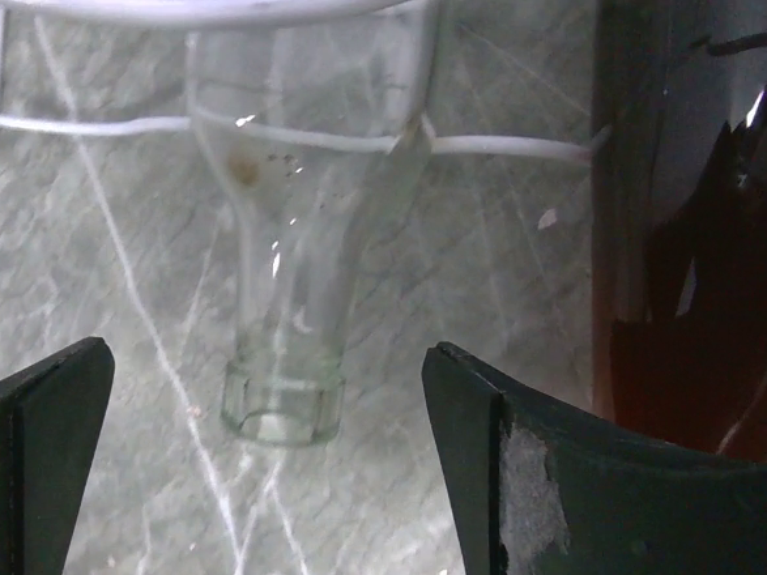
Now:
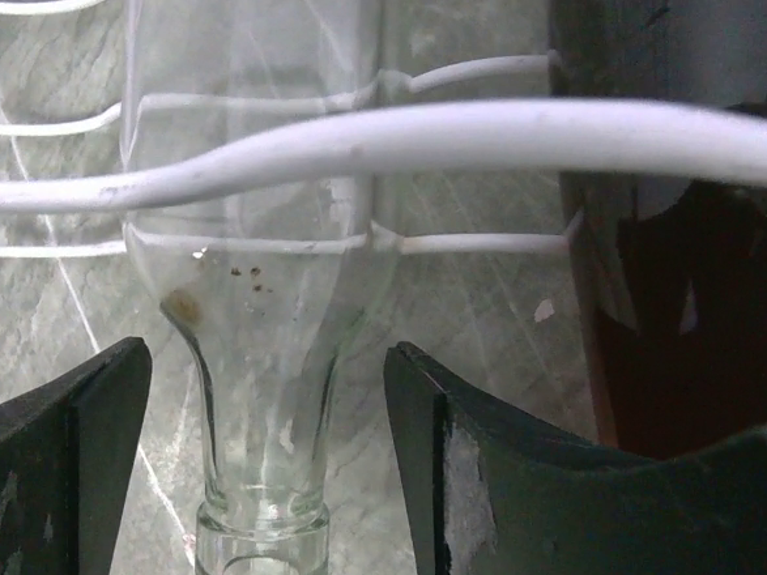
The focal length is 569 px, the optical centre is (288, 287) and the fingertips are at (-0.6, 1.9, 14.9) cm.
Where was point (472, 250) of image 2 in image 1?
[496, 152]
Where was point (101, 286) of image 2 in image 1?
[122, 168]
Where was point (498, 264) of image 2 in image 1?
[512, 173]
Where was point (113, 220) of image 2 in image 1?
[140, 101]
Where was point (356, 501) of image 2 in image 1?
[355, 382]
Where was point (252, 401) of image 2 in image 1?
[276, 282]
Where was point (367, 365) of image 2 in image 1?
[379, 258]
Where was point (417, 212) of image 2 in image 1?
[442, 119]
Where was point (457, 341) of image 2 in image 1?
[466, 242]
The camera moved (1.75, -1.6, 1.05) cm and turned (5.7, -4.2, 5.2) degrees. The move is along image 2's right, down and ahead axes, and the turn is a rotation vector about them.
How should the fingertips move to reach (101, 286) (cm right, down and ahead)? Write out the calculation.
Same point in image 1: (122, 168)
Lens distortion: small
With the camera's turn undone = (122, 168) rotated by (-5.7, 4.2, -5.2) degrees = (161, 241)
Shift in x = 161 - 101 = 60 px
Pixels from centre = 161 - 288 = -127 px
Depth = (focal length × move right - pixels from centre × move ahead) / shift = (569 × 1.75 - (-127) × 1.05) / 60 = (995.75 - (-133.35)) / 60 = 1129.1 / 60 = 18.8 cm
Right of the camera = (x - centre x) × depth / focal length = (101 - 288) × 18.8 / 569 = -6.2 cm
Down from the camera = (y - centre y) × depth / focal length = (286 - 287) × 18.8 / 569 = 0.0 cm
Offset = (right, down, depth) - fingertips = (-6.2, 0.0, 18.8) - (-0.6, 1.9, 14.9) = (-5.6, -1.9, 3.9) cm
Is that point where the fingertips would close? no
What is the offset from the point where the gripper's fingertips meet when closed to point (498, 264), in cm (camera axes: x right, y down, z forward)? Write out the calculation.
Same point in image 1: (512, 173)
Lens distortion: small
With the camera's turn undone = (512, 173) rotated by (-5.7, 4.2, -5.2) degrees = (548, 206)
Shift in y = 206 - 264 = -58 px
Pixels from centre = 206 - 287 = -81 px
Depth = (focal length × move down - pixels from centre × move ahead) / shift = (569 × (-1.6) - (-81) × 1.05) / (-58) = (-910.4 - (-85.05)) / (-58) = -825.35 / (-58) = 14.2 cm
Right of the camera = (x - centre x) × depth / focal length = (498 - 288) × 14.2 / 569 = 5.2 cm
Down from the camera = (y - centre y) × depth / focal length = (264 - 287) × 14.2 / 569 = -0.6 cm
Offset = (right, down, depth) - fingertips = (5.2, -0.6, 14.2) - (-0.6, 1.9, 14.9) = (5.8, -2.5, -0.7) cm
Is that point where the fingertips would close? no
